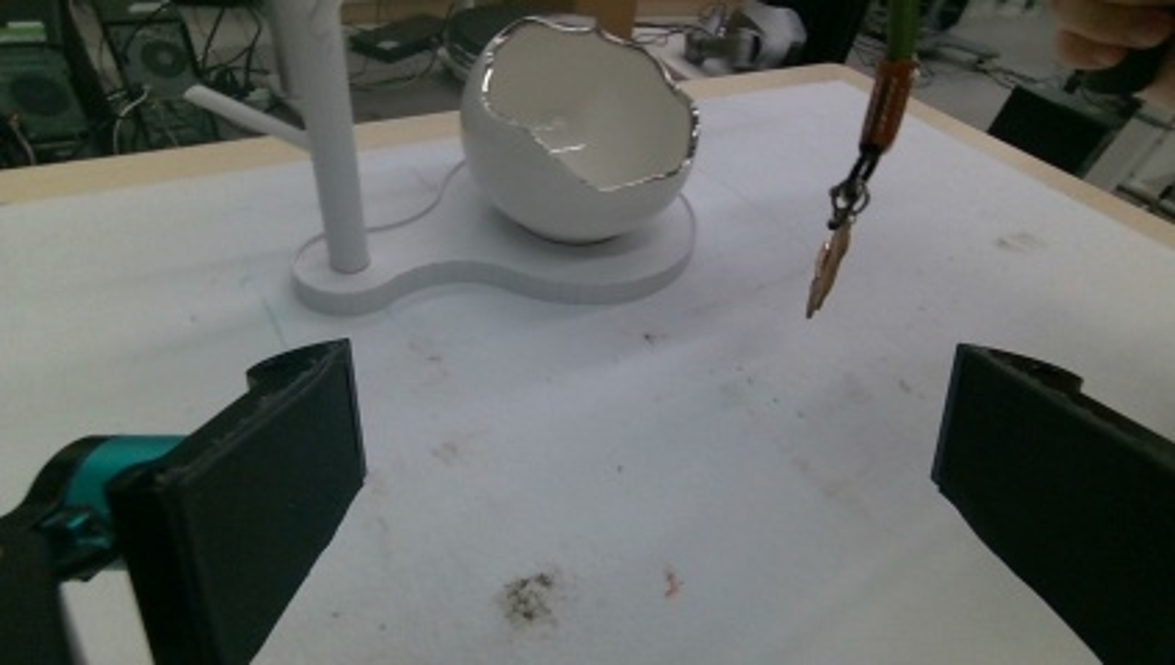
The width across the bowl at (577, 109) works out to 12.8cm.
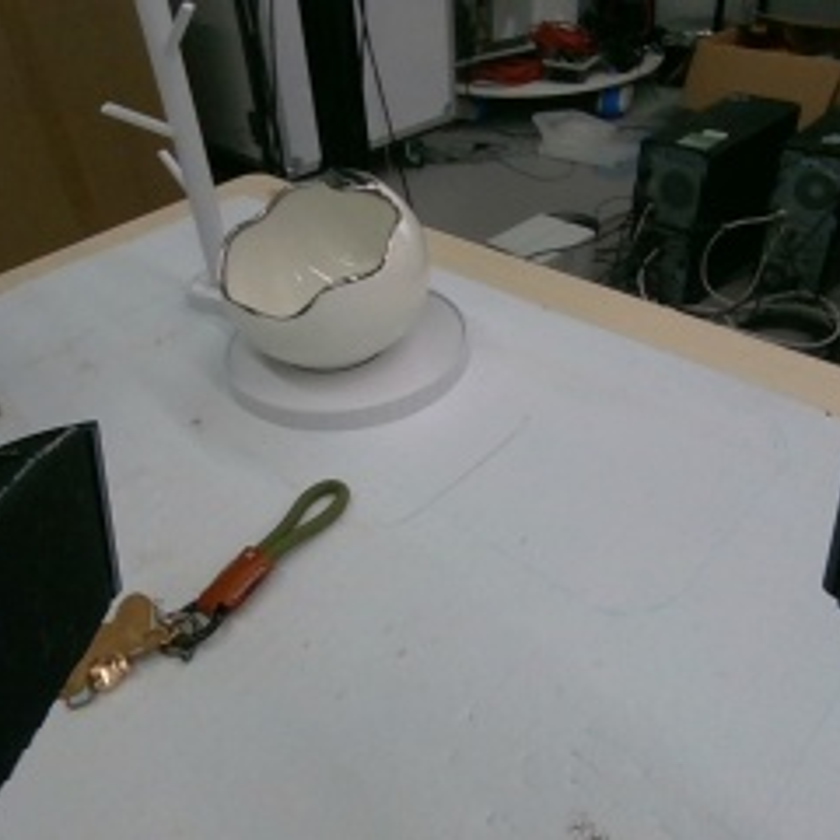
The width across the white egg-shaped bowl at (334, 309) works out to 12.5cm.
